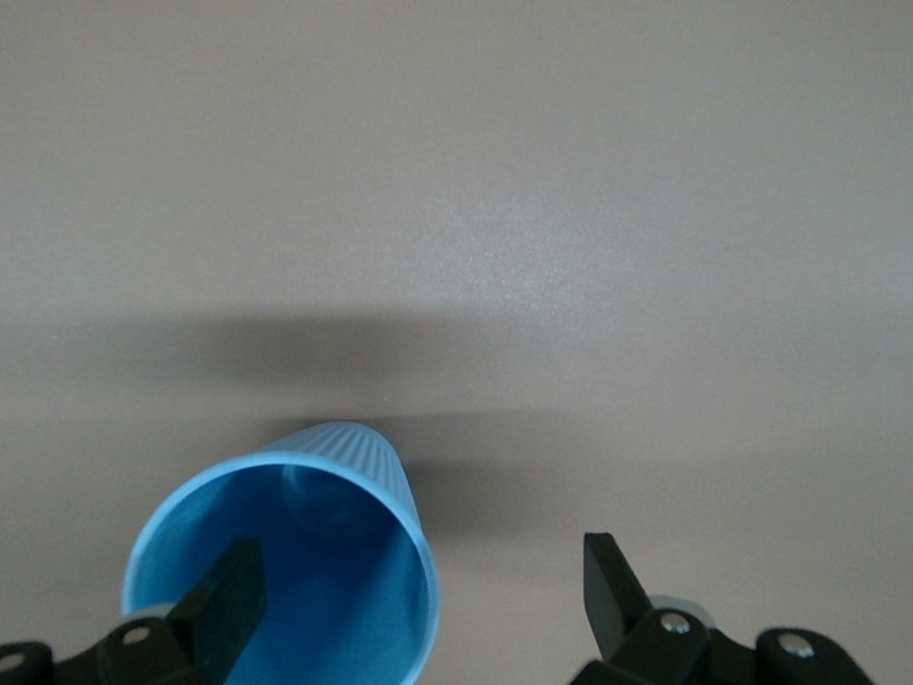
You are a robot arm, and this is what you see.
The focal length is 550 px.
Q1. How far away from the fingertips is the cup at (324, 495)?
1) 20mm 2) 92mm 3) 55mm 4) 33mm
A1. 2) 92mm

